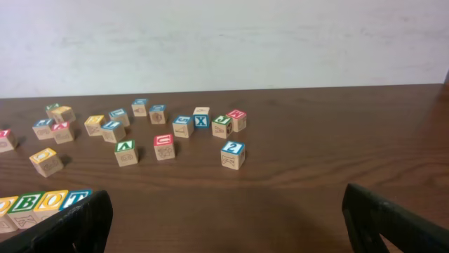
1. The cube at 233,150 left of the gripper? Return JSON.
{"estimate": false}
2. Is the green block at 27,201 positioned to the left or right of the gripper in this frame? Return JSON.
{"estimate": "left"}
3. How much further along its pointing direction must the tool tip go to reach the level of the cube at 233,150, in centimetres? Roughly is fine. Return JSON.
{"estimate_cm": 23}
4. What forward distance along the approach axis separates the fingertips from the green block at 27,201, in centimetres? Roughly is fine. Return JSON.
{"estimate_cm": 14}
